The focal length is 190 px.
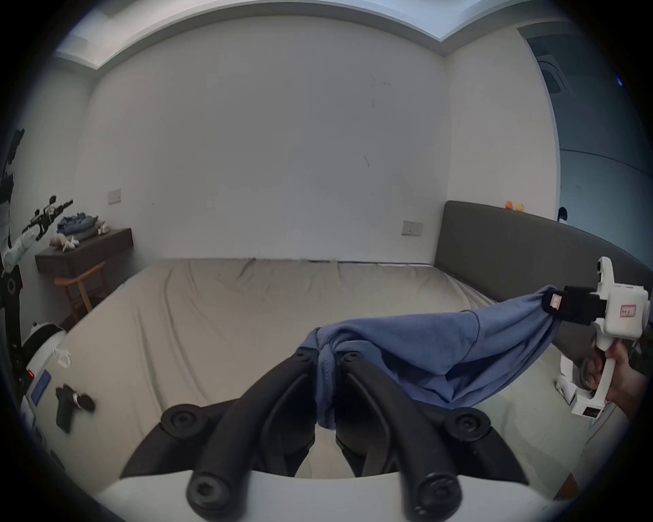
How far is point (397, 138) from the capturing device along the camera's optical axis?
1.023m

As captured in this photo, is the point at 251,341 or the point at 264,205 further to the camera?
the point at 264,205

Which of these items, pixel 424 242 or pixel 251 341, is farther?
pixel 424 242

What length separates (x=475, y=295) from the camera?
2.791 ft

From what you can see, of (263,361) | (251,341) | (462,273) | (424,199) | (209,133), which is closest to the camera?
(263,361)

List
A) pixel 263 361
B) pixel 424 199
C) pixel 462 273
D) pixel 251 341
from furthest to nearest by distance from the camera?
pixel 424 199
pixel 462 273
pixel 251 341
pixel 263 361

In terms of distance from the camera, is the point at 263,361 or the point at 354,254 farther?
the point at 354,254

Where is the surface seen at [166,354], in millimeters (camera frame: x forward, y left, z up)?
(372, 442, -257)

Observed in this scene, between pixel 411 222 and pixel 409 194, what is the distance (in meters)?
0.193

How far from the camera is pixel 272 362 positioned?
441 mm

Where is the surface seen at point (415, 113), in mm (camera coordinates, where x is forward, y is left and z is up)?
(971, -607, 1017)

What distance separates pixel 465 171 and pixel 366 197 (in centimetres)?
75.4

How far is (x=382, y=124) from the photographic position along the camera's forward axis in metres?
0.977

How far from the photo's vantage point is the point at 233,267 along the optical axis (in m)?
0.978

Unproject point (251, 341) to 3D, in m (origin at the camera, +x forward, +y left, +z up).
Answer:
(0.501, 0.217, -0.230)

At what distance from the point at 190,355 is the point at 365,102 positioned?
1473mm

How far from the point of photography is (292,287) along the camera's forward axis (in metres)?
0.850

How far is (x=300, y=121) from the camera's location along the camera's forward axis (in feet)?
2.959

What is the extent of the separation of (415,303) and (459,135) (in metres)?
1.248

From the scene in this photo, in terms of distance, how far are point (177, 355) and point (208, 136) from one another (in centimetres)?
111.4

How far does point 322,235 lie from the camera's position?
1.156 m

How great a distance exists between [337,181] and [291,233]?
40.8cm

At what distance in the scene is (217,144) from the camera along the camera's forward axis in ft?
2.816
